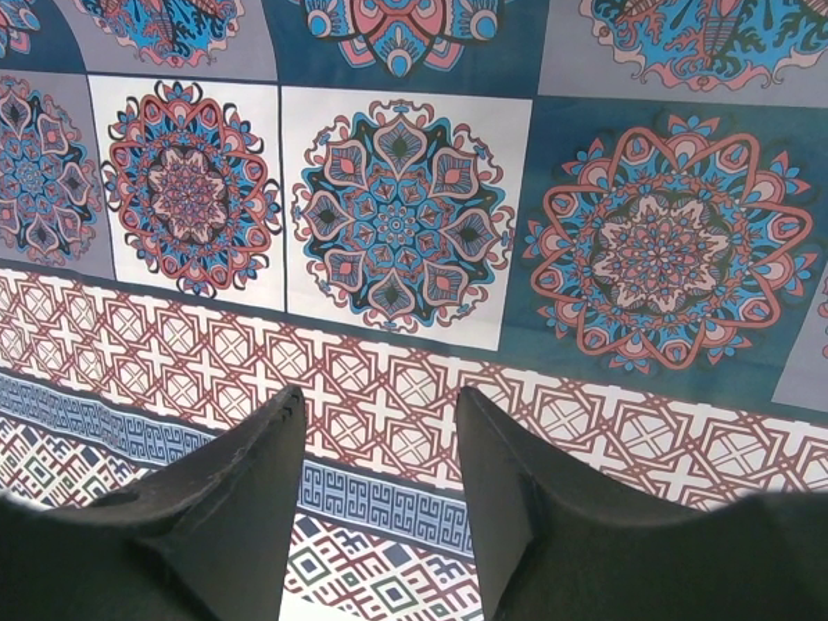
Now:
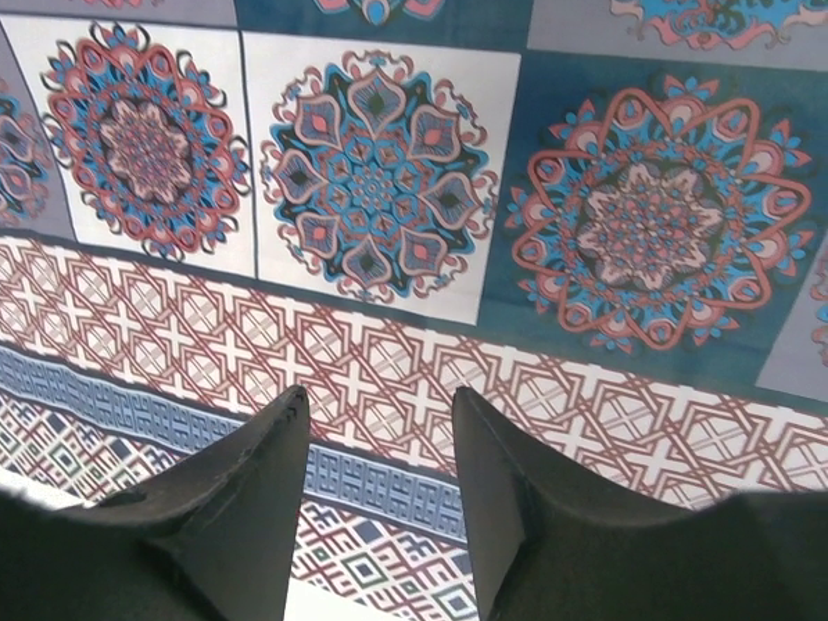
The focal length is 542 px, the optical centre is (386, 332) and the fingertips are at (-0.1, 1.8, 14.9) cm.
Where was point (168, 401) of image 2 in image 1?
[199, 432]
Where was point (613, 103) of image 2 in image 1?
[621, 141]
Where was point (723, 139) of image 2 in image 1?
[726, 171]
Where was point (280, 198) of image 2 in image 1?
[309, 236]
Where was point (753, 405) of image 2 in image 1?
[770, 420]
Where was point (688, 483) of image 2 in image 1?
[711, 498]
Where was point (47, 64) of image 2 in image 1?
[116, 117]
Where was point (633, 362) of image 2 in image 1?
[651, 382]
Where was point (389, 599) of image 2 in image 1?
out of view
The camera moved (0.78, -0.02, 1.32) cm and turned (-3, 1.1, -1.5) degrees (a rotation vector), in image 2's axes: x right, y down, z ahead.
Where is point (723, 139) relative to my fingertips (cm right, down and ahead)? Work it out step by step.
Match in image 1: (726, 171)
Lens distortion: small
With the camera's turn undone = (726, 171) rotated by (3, -1.1, 1.5) degrees = (722, 151)
Disparity in y = 151 - 139 = 12 px
Pixels from centre = 151 - 332 = -181 px
Depth = (focal length × move down - pixels from centre × move ahead) / disparity = (542 × (-0.02) - (-181) × 1.32) / 12 = (-10.84 - (-238.92)) / 12 = 228.08 / 12 = 19.0 cm
Right of the camera ≈ 12.0 cm
Down from the camera ≈ -6.9 cm
Offset = (right, down, depth) - fingertips = (12.0, -6.9, 19.0) - (-0.1, 1.8, 14.9) = (12.1, -8.7, 4.1) cm
Between the fingers? no
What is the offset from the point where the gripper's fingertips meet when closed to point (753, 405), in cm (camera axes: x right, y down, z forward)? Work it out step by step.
Match in image 1: (770, 420)
Lens distortion: small
With the camera's turn undone = (770, 420) rotated by (3, -1.1, 1.5) degrees = (750, 400)
Disparity in y = 400 - 405 = -5 px, too small to triangulate
Depth ≈ 22.4 cm
Right of the camera ≈ 15.4 cm
Down from the camera ≈ 3.1 cm
Offset = (right, down, depth) - fingertips = (15.4, 3.1, 22.4) - (-0.1, 1.8, 14.9) = (15.5, 1.3, 7.5) cm
Between the fingers? no
